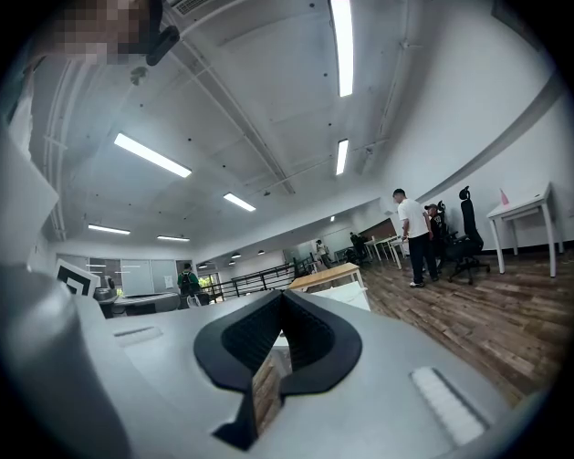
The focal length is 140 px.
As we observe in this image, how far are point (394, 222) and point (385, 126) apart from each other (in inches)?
106.07

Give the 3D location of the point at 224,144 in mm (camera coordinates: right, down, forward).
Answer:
(-1150, -1545, 2126)

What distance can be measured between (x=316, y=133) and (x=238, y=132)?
146.5 centimetres

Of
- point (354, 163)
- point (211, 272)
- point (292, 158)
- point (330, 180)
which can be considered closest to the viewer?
point (292, 158)

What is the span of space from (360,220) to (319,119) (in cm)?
428.1

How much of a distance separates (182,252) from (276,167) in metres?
4.72

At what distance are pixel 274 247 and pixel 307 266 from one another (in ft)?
5.14

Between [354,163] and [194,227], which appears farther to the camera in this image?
[194,227]

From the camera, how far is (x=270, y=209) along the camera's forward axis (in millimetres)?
4505

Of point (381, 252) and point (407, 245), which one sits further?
point (381, 252)

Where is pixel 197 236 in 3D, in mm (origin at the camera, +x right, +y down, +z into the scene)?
(-3783, 329, 5211)

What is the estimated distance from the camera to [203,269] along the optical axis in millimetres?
4920

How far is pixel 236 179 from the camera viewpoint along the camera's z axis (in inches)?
124.42

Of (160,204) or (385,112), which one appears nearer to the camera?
(385,112)

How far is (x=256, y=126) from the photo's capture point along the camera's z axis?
1886 mm

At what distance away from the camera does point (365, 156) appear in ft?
10.36

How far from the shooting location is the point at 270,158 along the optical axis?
8.830ft

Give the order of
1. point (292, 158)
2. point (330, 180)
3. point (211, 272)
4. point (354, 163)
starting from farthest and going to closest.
1. point (211, 272)
2. point (330, 180)
3. point (354, 163)
4. point (292, 158)

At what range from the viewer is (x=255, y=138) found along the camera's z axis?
82.40 inches

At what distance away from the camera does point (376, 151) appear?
112.61 inches

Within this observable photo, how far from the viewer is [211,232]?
5.05 metres

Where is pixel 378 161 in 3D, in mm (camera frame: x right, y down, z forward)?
(2515, -1839, 3131)

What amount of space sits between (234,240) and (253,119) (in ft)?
12.76
